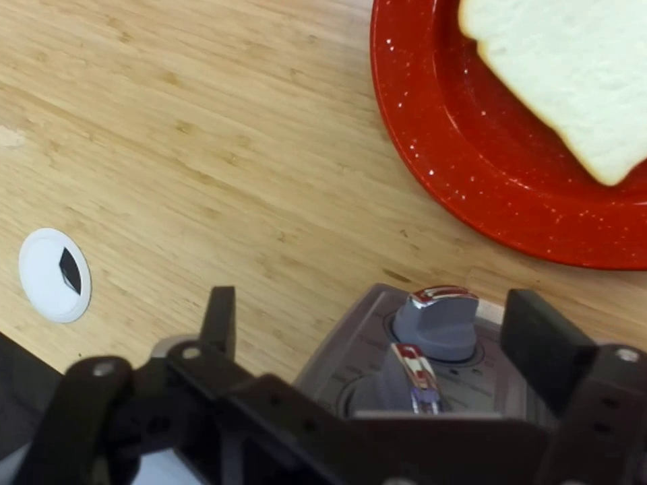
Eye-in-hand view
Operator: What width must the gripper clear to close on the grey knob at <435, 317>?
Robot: 0.03 m
